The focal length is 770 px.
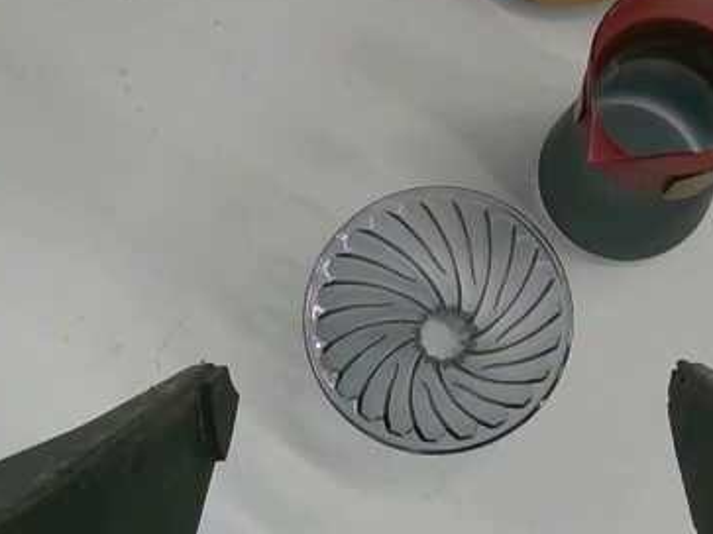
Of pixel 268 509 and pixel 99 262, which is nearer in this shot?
pixel 268 509

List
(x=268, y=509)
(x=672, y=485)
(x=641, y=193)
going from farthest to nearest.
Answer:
(x=268, y=509)
(x=672, y=485)
(x=641, y=193)

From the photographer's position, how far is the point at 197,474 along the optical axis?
14.0cm

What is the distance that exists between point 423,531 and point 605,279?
15.6cm

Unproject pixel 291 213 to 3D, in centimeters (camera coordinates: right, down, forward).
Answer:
(-3.3, -2.8, 41.6)

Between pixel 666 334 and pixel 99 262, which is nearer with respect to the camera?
pixel 666 334

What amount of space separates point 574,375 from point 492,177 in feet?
0.37

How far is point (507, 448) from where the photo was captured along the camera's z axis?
0.37 m

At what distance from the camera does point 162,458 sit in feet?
0.41

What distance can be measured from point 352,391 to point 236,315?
113 mm

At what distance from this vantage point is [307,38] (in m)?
0.44

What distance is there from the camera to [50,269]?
0.43 metres

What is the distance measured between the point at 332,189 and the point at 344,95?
0.178ft

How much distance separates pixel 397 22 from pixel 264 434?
0.770 ft

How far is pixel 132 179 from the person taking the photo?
434 mm

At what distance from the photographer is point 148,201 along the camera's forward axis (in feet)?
1.41

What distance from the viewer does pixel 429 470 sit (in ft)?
1.23

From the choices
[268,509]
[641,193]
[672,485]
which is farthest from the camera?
[268,509]

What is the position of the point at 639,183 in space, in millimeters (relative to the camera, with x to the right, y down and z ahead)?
(114, -34, 300)

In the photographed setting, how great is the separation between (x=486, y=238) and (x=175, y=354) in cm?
17.8

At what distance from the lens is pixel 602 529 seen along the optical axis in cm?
35.7

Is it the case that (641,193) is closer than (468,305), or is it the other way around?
(641,193)

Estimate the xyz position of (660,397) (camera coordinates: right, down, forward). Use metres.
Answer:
(0.152, 0.065, 0.366)
